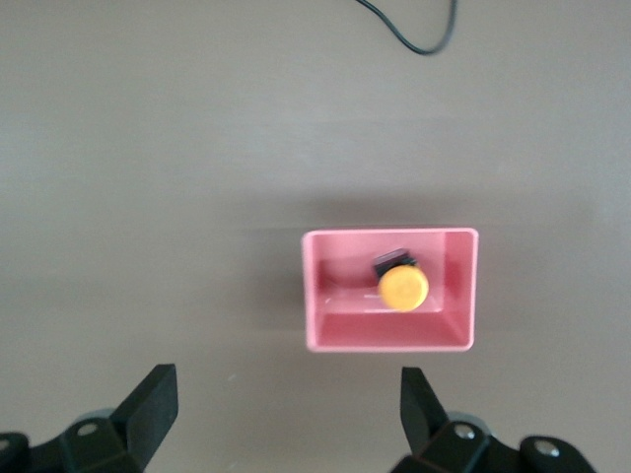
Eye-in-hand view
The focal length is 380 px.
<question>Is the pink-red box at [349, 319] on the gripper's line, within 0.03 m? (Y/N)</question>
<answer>N</answer>
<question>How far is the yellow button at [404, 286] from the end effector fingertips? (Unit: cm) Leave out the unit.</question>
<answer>17.2</answer>
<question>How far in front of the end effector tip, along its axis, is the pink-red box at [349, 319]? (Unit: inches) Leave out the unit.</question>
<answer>8.9</answer>
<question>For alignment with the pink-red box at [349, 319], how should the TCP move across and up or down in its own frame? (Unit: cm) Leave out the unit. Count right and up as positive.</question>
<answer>(4.5, -5.1)</answer>
